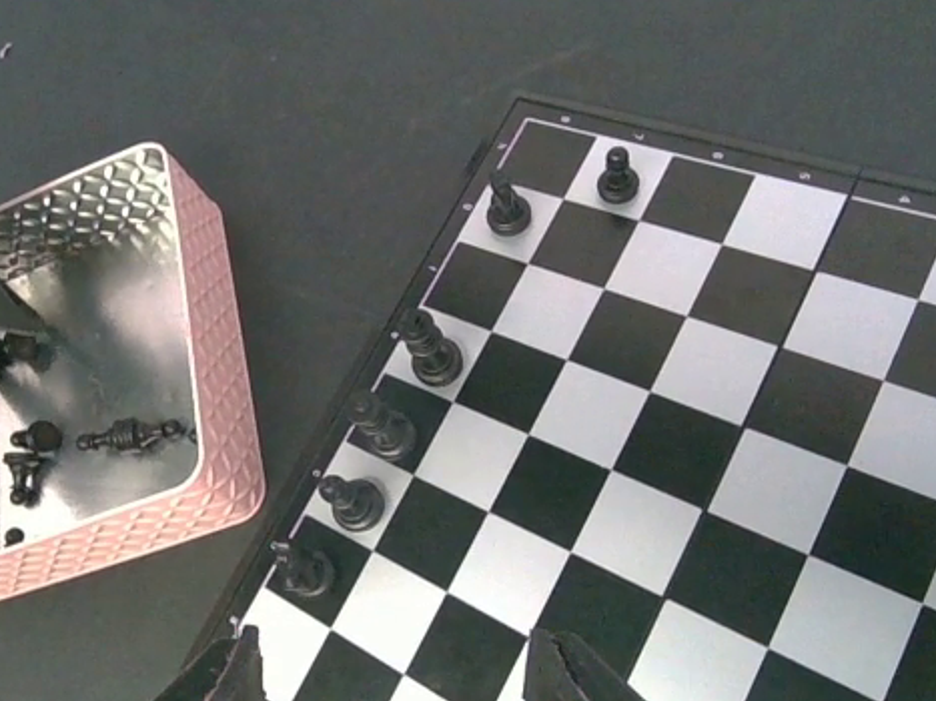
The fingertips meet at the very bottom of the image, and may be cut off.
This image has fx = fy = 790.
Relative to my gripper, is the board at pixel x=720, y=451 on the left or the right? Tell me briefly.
Easy: right.
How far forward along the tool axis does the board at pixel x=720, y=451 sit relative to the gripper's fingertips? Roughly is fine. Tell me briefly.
Roughly 16cm.
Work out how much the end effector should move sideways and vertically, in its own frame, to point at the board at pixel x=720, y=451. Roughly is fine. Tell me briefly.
It's 11cm right and 6cm down in the gripper's frame.
